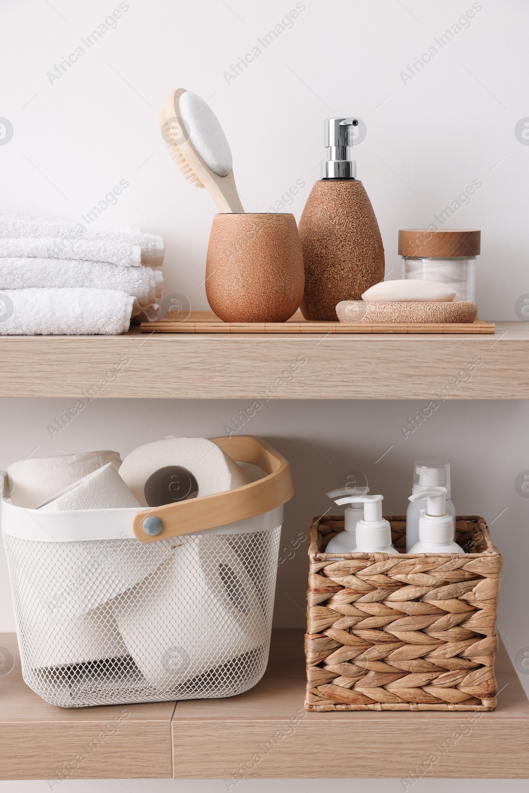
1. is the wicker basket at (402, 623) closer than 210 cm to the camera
yes
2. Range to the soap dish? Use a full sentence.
From the viewpoint of this photo, the soap dish is 86.2 cm away.
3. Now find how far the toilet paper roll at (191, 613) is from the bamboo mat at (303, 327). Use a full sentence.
The vector from the bamboo mat at (303, 327) to the toilet paper roll at (191, 613) has a length of 26.5 cm.
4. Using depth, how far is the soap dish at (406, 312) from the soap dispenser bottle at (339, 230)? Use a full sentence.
A straight line from the soap dish at (406, 312) to the soap dispenser bottle at (339, 230) would be 10.9 cm long.
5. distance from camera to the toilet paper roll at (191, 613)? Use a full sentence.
The toilet paper roll at (191, 613) has a depth from the camera of 88.1 cm.
